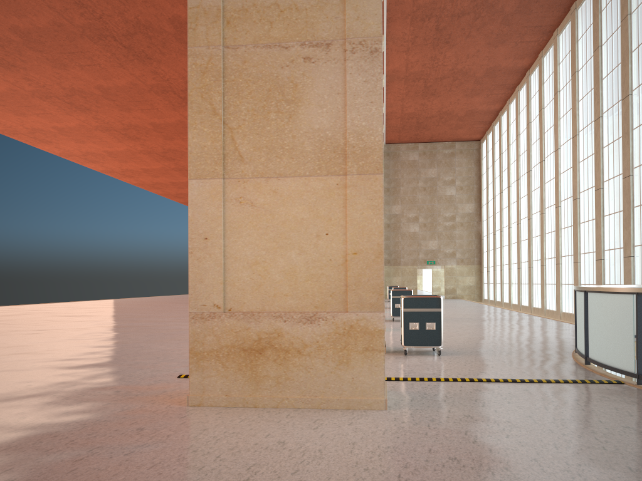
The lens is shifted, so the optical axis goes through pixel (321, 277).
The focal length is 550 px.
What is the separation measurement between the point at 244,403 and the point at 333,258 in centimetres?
259

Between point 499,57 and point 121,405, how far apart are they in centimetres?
3742

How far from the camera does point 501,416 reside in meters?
7.82

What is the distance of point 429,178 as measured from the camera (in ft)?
202

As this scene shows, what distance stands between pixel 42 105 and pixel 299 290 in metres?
48.3

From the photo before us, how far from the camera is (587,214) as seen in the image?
29.5 m

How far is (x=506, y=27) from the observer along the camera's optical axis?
110 ft

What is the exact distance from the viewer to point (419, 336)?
14.3 m

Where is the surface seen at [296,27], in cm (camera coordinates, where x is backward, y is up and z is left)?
(-849, 382, 37)

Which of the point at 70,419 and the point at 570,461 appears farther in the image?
the point at 70,419

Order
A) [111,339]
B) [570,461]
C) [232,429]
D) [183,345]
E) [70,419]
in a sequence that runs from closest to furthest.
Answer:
[570,461]
[232,429]
[70,419]
[183,345]
[111,339]

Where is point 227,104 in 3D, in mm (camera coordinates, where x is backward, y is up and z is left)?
(-8609, 2680, 1454)

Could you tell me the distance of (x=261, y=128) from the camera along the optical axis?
28.0 ft

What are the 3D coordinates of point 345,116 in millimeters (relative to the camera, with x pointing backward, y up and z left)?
(-8399, 2425, -365)

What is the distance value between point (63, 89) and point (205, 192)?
4207 centimetres

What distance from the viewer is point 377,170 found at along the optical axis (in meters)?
8.31

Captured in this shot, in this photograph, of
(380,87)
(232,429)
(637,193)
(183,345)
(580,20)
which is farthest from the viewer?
(580,20)

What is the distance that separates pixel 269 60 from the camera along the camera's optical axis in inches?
336

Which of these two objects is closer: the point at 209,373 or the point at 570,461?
the point at 570,461

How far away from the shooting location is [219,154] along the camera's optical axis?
8.58 meters

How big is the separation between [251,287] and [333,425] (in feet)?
8.14

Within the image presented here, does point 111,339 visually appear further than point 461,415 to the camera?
Yes

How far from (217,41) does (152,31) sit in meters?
29.1
